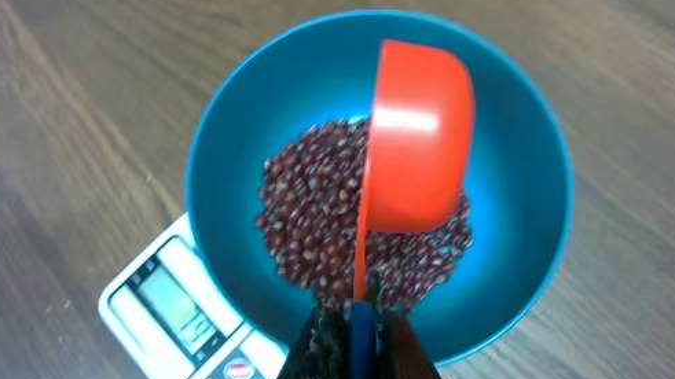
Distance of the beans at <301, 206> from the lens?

9.6 inches

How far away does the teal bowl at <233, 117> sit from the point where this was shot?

8.8 inches

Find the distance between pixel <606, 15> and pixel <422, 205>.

12.4 inches

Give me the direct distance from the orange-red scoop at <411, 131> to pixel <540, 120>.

3.9 inches

